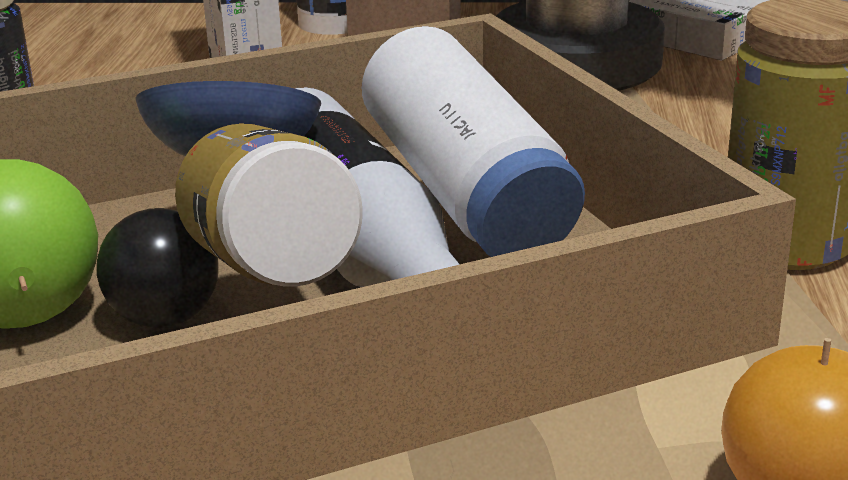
Operator: Give me the range from the camera to the jar @ x=472, y=143. Reply in plain English.
Robot: That's 0.574 metres.
Operator: Give me the range from the camera to the bowl @ x=222, y=108. Reply in plain English.
Robot: That's 0.599 metres.
Operator: Give me the range from the camera to the ball @ x=155, y=269. Reply in plain English.
Robot: That's 0.568 metres.
Operator: Give me the range from the camera to the surface at x=222, y=44. Reply in plain English.
Robot: That's 0.857 metres.
Operator: Give me the range from the camera to the surface at x=183, y=367. Reply in plain English.
Robot: That's 0.456 metres.
Operator: Give me the range from the camera to the surface at x=253, y=184. Reply in plain English.
Robot: That's 0.496 metres.
Operator: Which is at a greater distance from the camera, the surface at x=572, y=122 or the surface at x=290, y=12? Reply in plain English.
Robot: I think the surface at x=290, y=12.
